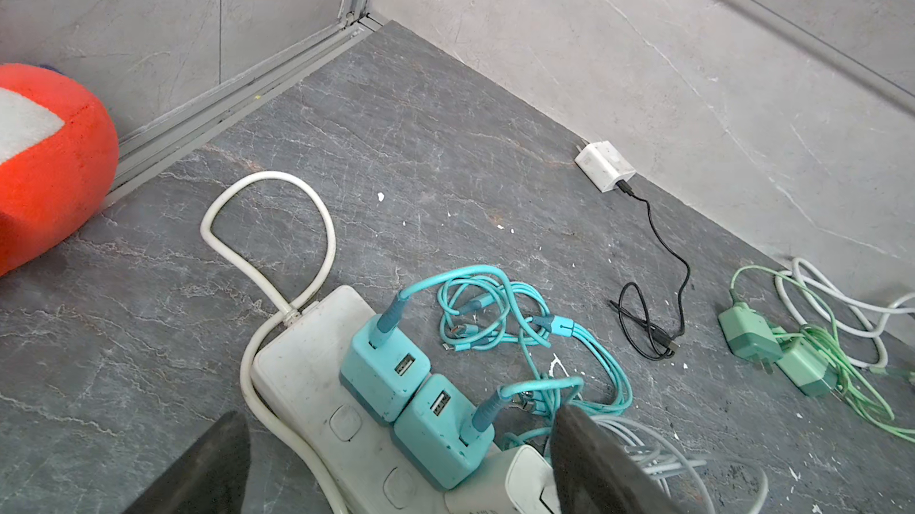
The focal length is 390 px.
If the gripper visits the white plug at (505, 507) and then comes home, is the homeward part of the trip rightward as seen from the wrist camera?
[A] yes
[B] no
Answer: [B]
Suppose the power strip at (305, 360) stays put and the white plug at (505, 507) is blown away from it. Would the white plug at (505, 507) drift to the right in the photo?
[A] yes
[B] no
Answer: [A]
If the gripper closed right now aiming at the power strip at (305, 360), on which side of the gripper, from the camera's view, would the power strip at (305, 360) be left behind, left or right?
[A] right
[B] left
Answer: [B]
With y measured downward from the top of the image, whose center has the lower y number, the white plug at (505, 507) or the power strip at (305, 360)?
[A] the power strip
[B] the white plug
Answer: [A]
